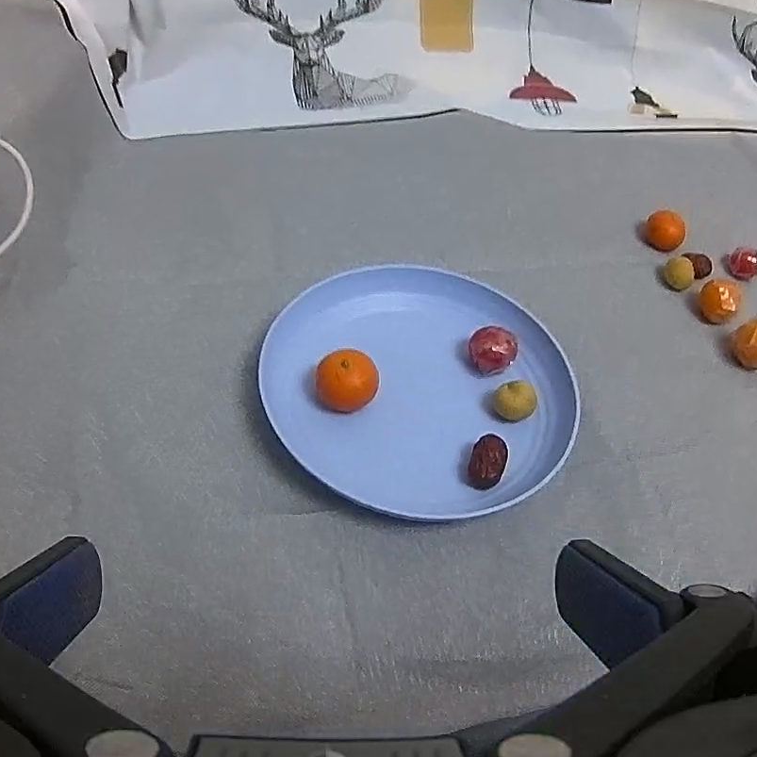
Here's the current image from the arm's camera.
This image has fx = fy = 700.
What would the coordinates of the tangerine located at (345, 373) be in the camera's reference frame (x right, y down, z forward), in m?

[0.007, 0.000, 0.409]

